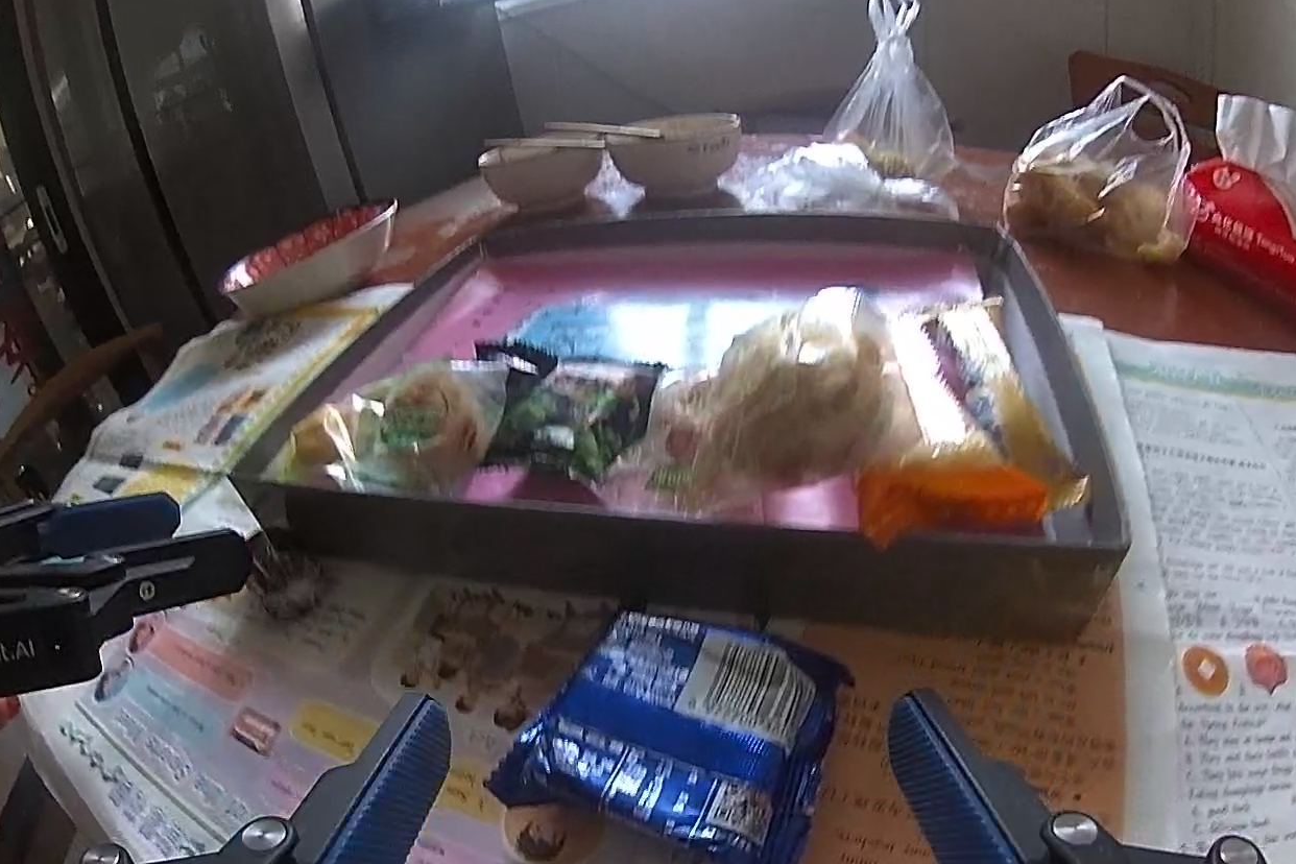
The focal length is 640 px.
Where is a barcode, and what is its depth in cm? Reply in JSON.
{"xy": [752, 688], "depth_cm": 13.9}
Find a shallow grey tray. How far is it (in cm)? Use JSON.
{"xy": [927, 584], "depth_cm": 15.2}
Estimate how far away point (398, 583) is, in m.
0.21
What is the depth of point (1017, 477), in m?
0.14
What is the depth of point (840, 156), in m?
0.35
